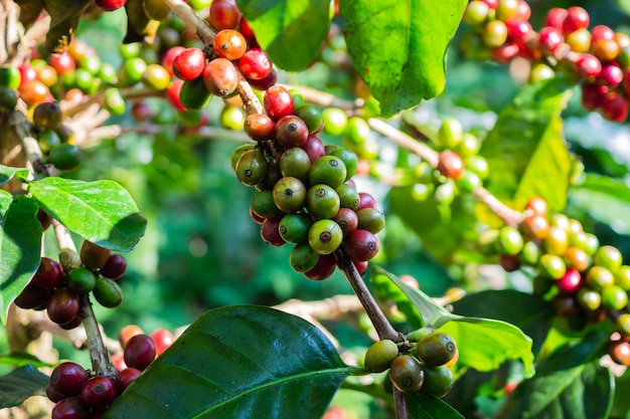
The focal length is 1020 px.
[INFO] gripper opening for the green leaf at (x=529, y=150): 5cm
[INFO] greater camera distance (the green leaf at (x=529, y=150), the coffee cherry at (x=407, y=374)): the green leaf
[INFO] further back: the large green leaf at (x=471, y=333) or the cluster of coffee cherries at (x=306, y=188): the large green leaf
